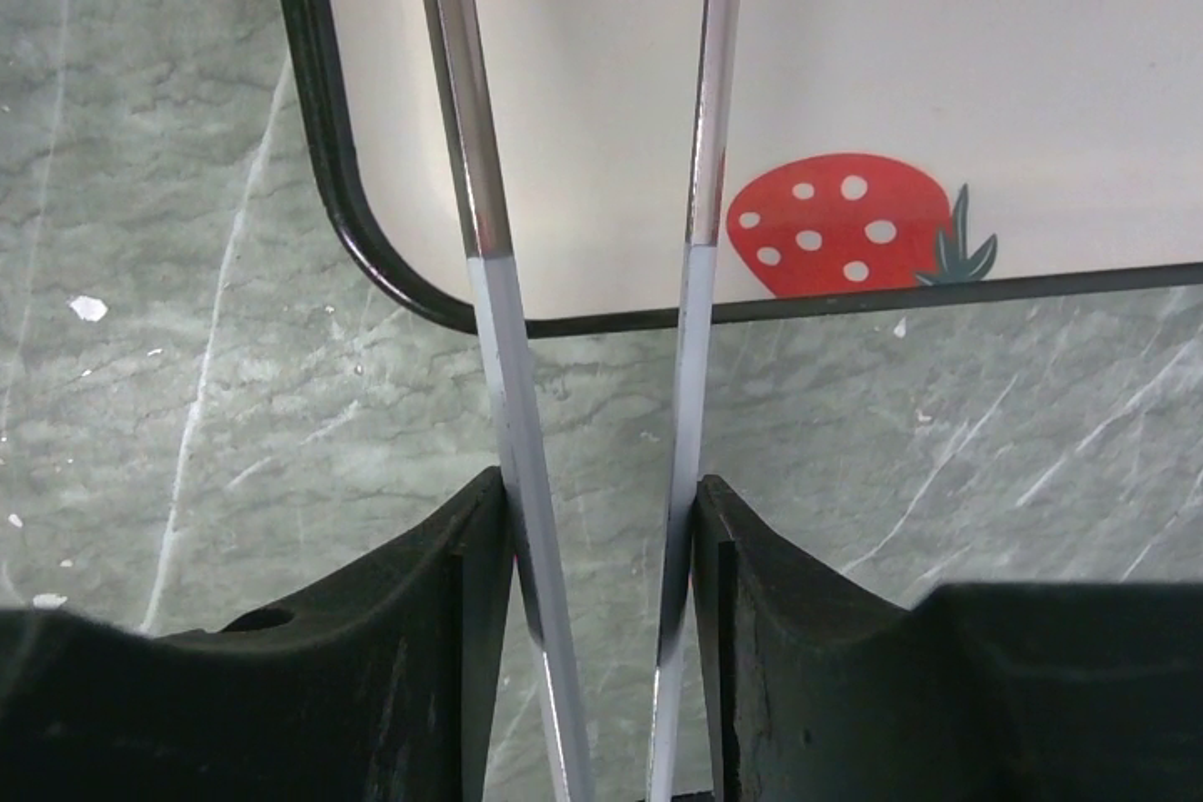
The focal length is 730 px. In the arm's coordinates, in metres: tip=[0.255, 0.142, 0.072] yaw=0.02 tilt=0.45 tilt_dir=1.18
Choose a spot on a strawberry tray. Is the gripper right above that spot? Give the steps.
Strawberry tray: at (1003, 149)
Going straight down, the gripper lands at: (571, 360)
Error right in the image: about 0.123 m
Error up in the image: about 0.056 m
Image right, in the arm's axes = (cos(yaw), sin(yaw)) = (cos(0.02), sin(0.02)) = (1.000, 0.020)
Image up, in the arm's axes = (-sin(yaw), cos(yaw)) = (-0.020, 1.000)
Move = error right * image right + error up * image up = 0.123 * (1.000, 0.020) + 0.056 * (-0.020, 1.000) = (0.122, 0.058) m
New position = tip + move = (0.255, 0.142) + (0.122, 0.058) = (0.377, 0.200) m
Length of the move = sqrt(0.122^2 + 0.058^2) = 0.135 m
Lined up (within 0.02 m)? 0.135 >= 0.02, so no
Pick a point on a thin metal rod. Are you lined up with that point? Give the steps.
Thin metal rod: at (466, 117)
Going straight down, the gripper lands at: (571, 360)
Error right in the image: about -0.022 m
Error up in the image: about 0.071 m
Image right, in the arm's axes = (cos(yaw), sin(yaw)) = (cos(0.02), sin(0.02)) = (1.000, 0.020)
Image up, in the arm's axes = (-sin(yaw), cos(yaw)) = (-0.020, 1.000)
Move = error right * image right + error up * image up = -0.022 * (1.000, 0.020) + 0.071 * (-0.020, 1.000) = (-0.023, 0.071) m
New position = tip + move = (0.255, 0.142) + (-0.023, 0.071) = (0.232, 0.213) m
Length of the move = sqrt((-0.023)^2 + 0.071^2) = 0.075 m
Lined up (within 0.02 m)? 0.075 >= 0.02, so no
